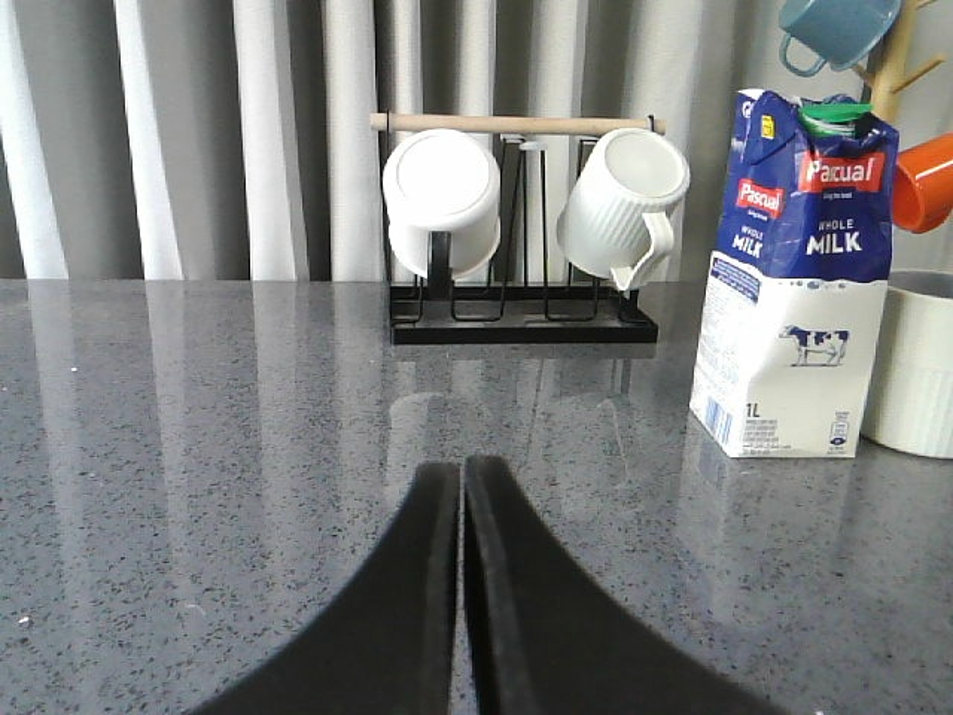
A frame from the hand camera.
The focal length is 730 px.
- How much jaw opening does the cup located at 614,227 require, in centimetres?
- Approx. 8.4 centimetres.
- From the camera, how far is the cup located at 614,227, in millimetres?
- Approx. 551 millimetres.
